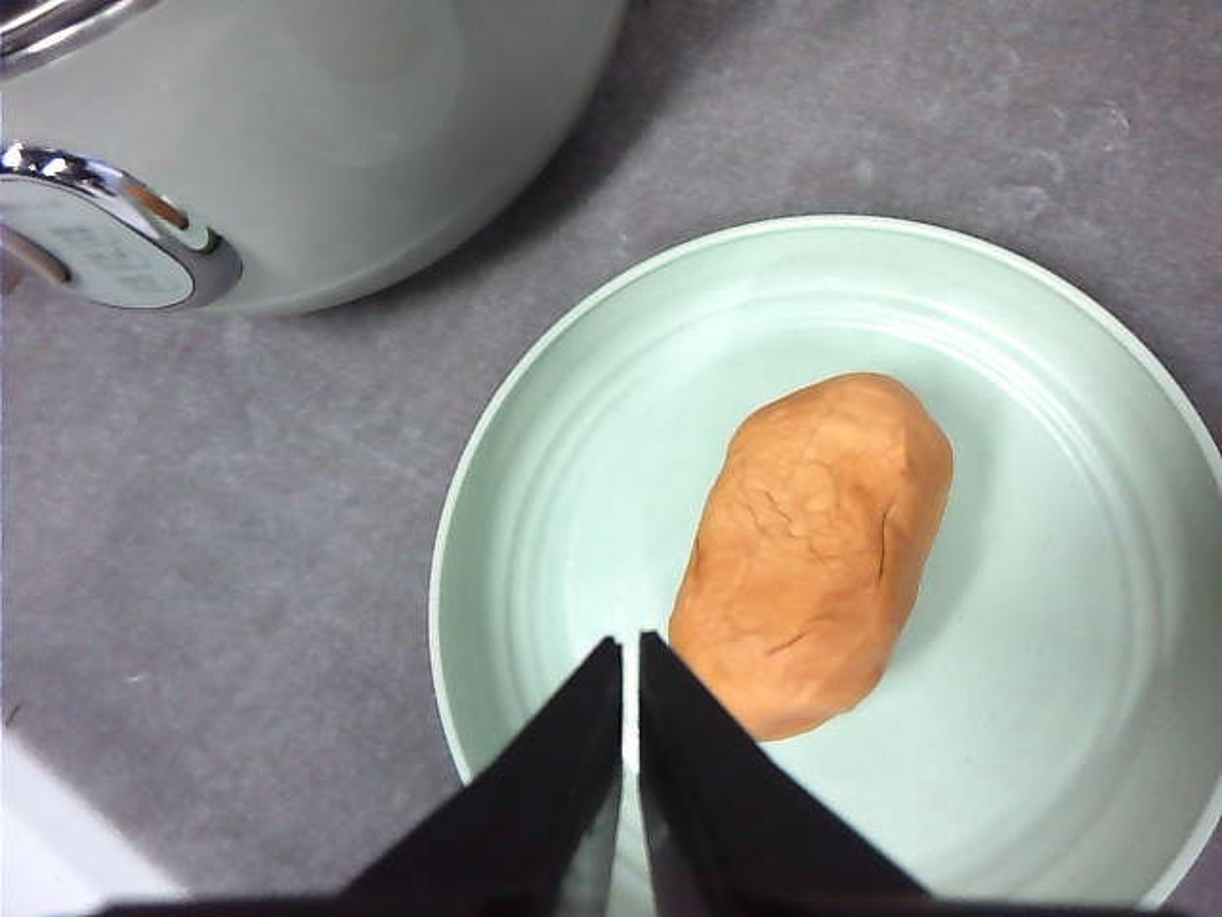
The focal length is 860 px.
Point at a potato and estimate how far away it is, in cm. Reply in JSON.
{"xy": [825, 505], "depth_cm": 18.7}
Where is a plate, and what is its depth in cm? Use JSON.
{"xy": [1033, 753], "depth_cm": 21.0}
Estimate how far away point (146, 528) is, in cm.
30.7
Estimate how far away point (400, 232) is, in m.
0.253
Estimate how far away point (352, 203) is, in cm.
23.7
